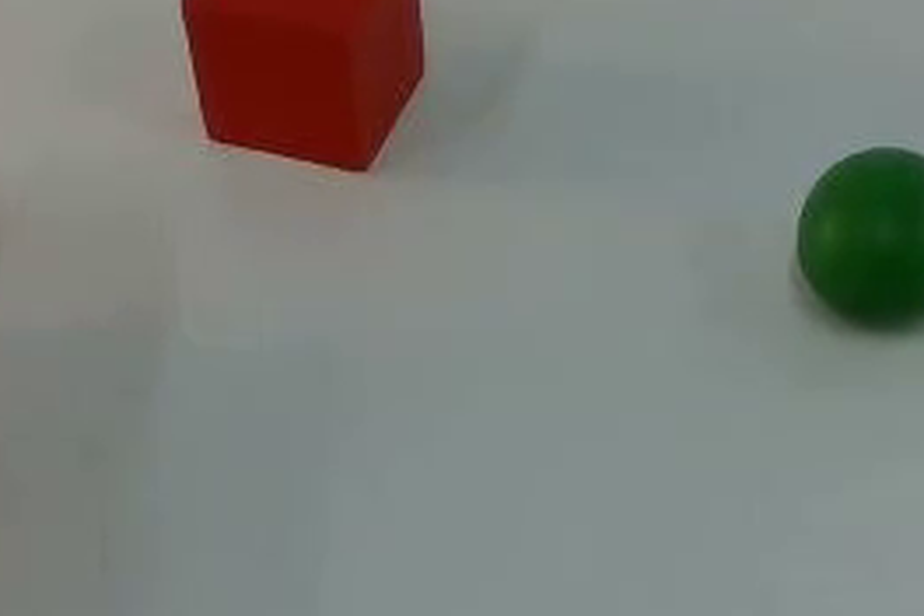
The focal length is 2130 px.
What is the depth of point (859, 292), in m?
0.52
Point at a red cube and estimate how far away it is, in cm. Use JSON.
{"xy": [306, 29], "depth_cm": 54.8}
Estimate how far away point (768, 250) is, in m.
0.56
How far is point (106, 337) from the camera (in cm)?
54.2
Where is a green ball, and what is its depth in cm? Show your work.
Pixel: (887, 236)
Edges: (885, 148), (885, 330)
Size in pixels = 330 − 148 = 182 px
True size ≈ 4.4 cm
Depth = focal length × true size / size in pixels = 2130 × 4.4 / 182 = 51.5 cm
